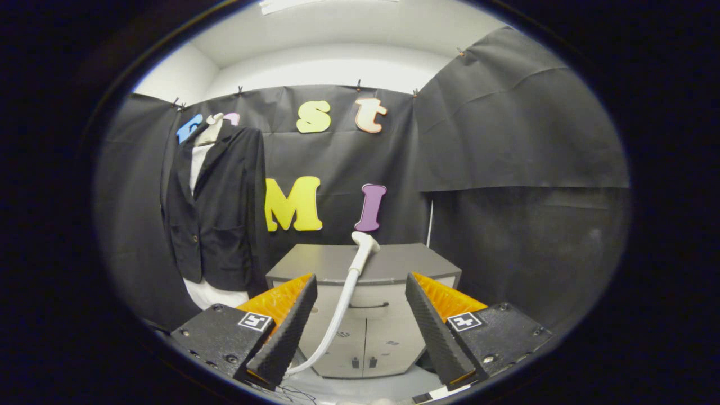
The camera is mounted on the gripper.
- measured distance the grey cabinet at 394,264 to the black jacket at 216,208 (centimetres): 59
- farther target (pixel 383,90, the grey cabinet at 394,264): pixel 383,90
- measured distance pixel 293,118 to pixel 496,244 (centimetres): 119
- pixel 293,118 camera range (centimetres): 86
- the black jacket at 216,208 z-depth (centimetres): 41
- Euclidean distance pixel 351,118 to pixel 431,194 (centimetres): 66
